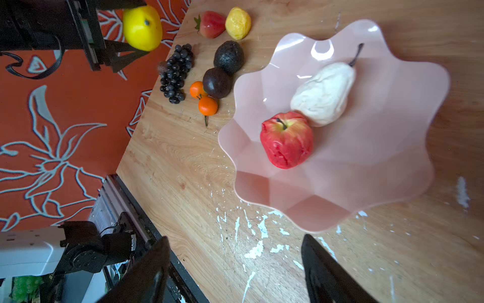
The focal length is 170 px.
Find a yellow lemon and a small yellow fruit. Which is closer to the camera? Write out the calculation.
Yellow lemon: at (142, 23), depth: about 27.9 cm
Small yellow fruit: at (237, 24), depth: about 37.9 cm
Depths: 27.9 < 37.9
Answer: yellow lemon
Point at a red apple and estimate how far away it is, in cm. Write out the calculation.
Position in the image: (286, 134)
Endpoints: (264, 149), (311, 128)
Span in the image = sqrt((311 - 264)^2 + (149 - 128)^2) = 51 px
Actual span: about 6.3 cm
Distance from the camera = focal length * actual span / span in the image = 170 * 6.3 / 51 = 21.0 cm
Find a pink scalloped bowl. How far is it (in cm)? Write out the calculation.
Position in the image: (367, 166)
Endpoints: (310, 38), (367, 208)
Span in the image = sqrt((367 - 310)^2 + (208 - 38)^2) = 179 px
Actual span: about 22.0 cm
Distance from the camera = focal length * actual span / span in the image = 170 * 22.0 / 179 = 20.9 cm
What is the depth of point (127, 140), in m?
0.66
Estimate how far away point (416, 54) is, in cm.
22.1
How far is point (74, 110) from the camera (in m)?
0.52
